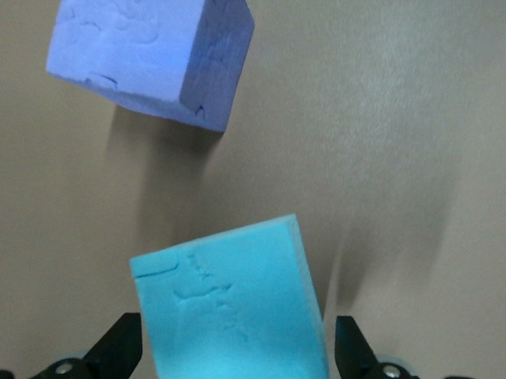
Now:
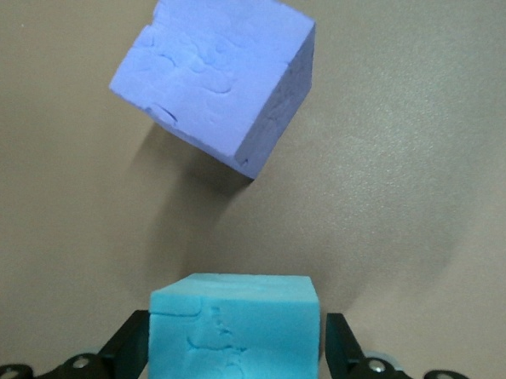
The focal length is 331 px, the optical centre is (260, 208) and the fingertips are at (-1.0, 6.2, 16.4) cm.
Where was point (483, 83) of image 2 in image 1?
out of view
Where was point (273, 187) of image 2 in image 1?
[246, 136]
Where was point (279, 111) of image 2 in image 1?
[221, 50]
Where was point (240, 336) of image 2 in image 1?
[221, 275]
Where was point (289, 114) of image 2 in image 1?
[237, 55]
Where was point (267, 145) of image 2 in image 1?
[224, 91]
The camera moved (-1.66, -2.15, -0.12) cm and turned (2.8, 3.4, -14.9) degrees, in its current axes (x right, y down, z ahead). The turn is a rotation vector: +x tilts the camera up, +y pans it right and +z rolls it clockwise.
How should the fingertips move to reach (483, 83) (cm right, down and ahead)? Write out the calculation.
Match in image 1: out of view, so can't triangulate
Depth: about 16.8 cm
Right of the camera: about 11.5 cm
Down from the camera: about -6.4 cm
From the fingertips = (right, down, depth) - fingertips = (11.5, -6.4, 16.8) - (-1.0, 6.2, 16.4) = (12.5, -12.6, 0.4) cm
Between the fingers? no
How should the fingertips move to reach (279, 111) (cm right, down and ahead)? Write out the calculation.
Match in image 1: (221, 50)
Lens distortion: small
Without the rotation = (221, 50) rotated by (-2.8, -3.4, 14.9) degrees = (242, 61)
Disparity in y = 61 - 111 = -50 px
Pixels from centre = 61 - 208 = -147 px
Depth = (focal length * move down - pixels from centre * move ahead) / disparity = (331 * (-2.15) - (-147) * (-0.12)) / (-50) = (-711.65 - 17.64) / (-50) = -729.29 / (-50) = 14.6 cm
Right of the camera = (x - centre x) * depth / focal length = (279 - 260) * 14.6 / 331 = 0.8 cm
Down from the camera = (y - centre y) * depth / focal length = (111 - 208) * 14.6 / 331 = -4.3 cm
From the fingertips = (right, down, depth) - fingertips = (0.8, -4.3, 14.6) - (-1.0, 6.2, 16.4) = (1.8, -10.5, -1.8) cm
Between the fingers? no
